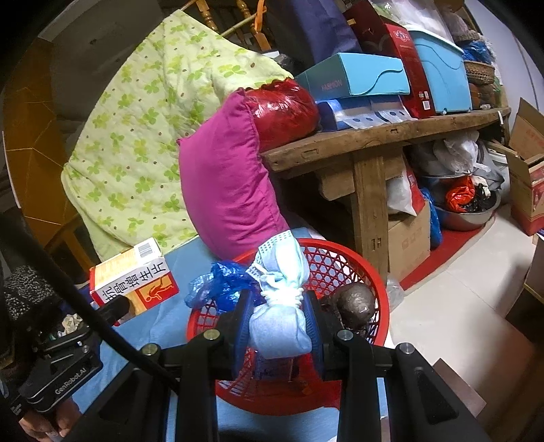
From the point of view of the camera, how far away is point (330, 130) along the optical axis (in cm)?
43.6

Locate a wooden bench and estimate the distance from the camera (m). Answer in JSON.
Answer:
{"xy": [374, 143], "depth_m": 0.390}

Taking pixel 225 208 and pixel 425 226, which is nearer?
pixel 225 208

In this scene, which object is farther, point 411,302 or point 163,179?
point 163,179

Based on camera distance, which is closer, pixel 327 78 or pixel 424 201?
pixel 327 78

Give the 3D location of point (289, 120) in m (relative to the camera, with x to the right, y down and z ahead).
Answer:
(0.028, -0.243, 0.378)

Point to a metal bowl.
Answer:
[466,217]

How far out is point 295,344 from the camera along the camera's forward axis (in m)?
0.091

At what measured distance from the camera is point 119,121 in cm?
80.2

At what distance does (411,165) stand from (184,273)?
1.117 meters

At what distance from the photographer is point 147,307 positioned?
164 millimetres

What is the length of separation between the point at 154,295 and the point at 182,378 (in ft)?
0.470

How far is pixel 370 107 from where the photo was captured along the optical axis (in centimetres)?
41.1

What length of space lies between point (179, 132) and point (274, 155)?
64.8cm

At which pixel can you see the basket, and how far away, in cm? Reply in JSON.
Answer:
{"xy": [343, 258], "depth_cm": 27.1}

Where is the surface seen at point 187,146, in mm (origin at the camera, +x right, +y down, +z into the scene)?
(-213, -226, 438)

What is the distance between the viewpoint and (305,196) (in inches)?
29.40

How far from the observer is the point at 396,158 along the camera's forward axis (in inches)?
18.34

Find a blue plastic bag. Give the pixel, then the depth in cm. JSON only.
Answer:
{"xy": [221, 282], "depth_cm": 25.4}

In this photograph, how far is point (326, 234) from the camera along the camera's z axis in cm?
69.8

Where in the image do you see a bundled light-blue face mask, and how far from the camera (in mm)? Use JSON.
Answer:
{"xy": [280, 306], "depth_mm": 104}

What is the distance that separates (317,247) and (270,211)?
11.2 cm
